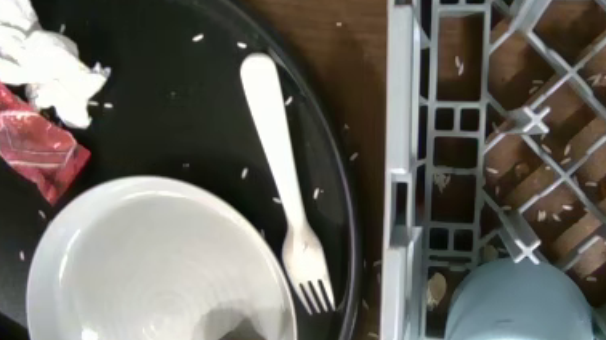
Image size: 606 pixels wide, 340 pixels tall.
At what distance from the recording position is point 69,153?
13.99 inches

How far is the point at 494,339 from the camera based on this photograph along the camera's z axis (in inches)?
7.84

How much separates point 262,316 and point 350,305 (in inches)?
2.40

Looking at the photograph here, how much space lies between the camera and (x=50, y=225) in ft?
1.143

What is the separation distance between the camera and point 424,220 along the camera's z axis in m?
0.284

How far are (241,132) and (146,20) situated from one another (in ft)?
0.304

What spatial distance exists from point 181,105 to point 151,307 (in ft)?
0.443

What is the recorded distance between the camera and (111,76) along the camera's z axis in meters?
0.349

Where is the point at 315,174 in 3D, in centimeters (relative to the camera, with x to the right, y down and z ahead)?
(0.8, 0.3, 31.4)

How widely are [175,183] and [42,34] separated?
125 millimetres

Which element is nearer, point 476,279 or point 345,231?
point 476,279

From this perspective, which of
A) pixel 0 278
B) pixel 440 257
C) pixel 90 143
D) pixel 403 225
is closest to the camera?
pixel 403 225

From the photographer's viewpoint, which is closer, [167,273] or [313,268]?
[313,268]

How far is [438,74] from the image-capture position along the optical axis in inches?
11.38

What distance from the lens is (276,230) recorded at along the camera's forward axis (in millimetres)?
326

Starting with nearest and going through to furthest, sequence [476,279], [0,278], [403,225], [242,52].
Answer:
[403,225] → [476,279] → [242,52] → [0,278]

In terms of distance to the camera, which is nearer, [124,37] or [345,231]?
[345,231]

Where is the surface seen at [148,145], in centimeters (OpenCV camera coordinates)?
(-9.8, -1.6, 34.6)

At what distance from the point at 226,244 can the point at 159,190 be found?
0.055 meters

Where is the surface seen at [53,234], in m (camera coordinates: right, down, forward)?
(-0.160, 0.042, 0.351)

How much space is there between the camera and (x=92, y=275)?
0.363 metres

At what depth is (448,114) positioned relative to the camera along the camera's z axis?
0.283m
